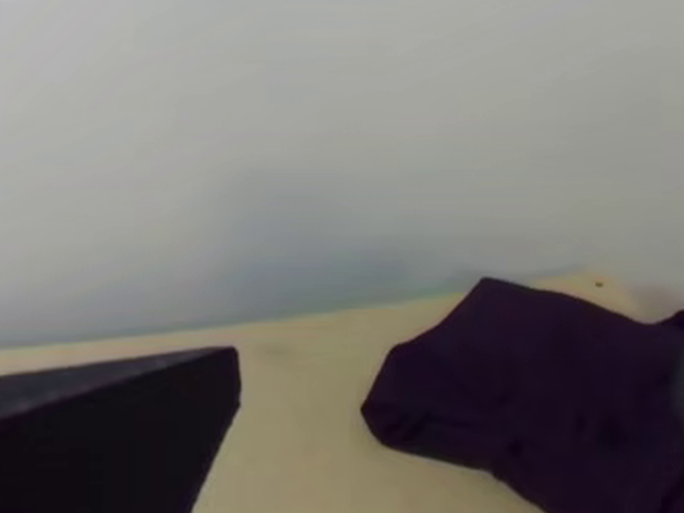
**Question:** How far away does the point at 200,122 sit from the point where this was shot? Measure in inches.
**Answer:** The camera is 22.1 inches from the point at 200,122.

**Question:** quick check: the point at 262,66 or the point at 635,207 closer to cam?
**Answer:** The point at 262,66, it seems.

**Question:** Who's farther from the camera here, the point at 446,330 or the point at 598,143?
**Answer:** Probably the point at 598,143.

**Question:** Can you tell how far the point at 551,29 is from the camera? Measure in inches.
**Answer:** 22.3 inches, roughly.

